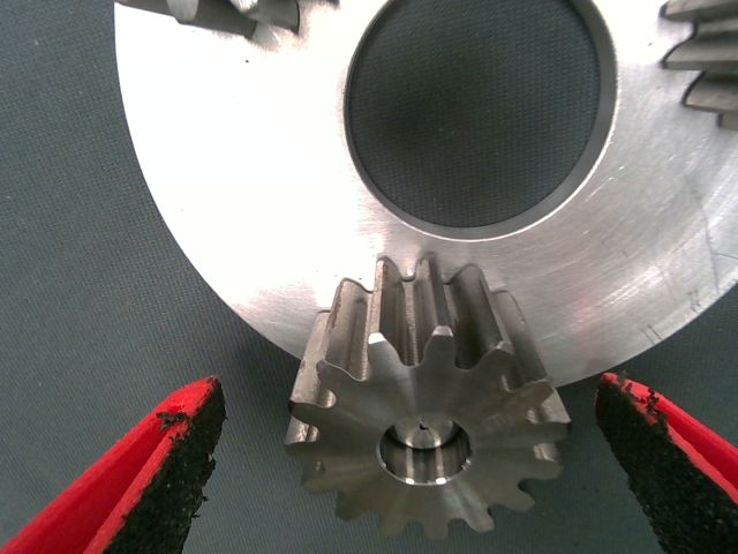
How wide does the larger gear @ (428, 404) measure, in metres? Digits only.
0.048
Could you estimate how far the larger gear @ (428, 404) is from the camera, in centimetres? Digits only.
7.8
